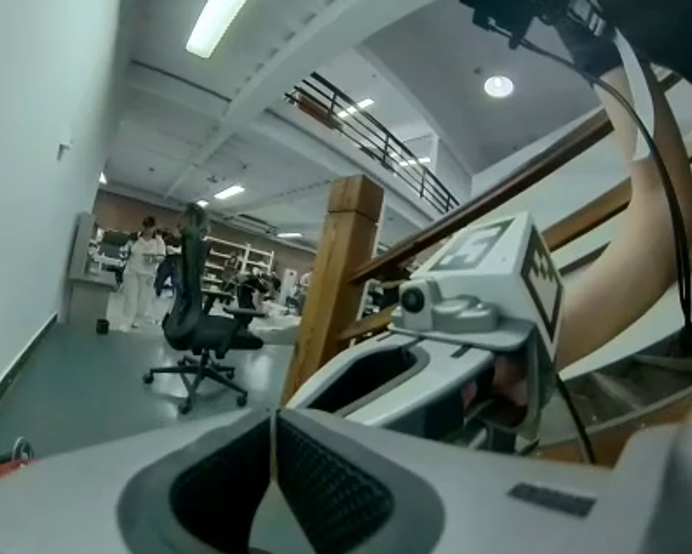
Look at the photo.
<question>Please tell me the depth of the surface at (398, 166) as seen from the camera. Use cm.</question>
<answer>463.2</answer>
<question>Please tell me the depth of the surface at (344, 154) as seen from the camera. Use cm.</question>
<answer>328.5</answer>
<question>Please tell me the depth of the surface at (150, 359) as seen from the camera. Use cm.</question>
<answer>163.8</answer>
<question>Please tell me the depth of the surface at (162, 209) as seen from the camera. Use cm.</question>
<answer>447.3</answer>
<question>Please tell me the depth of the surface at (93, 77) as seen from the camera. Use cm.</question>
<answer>89.7</answer>
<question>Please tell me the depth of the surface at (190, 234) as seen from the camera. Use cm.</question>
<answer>119.9</answer>
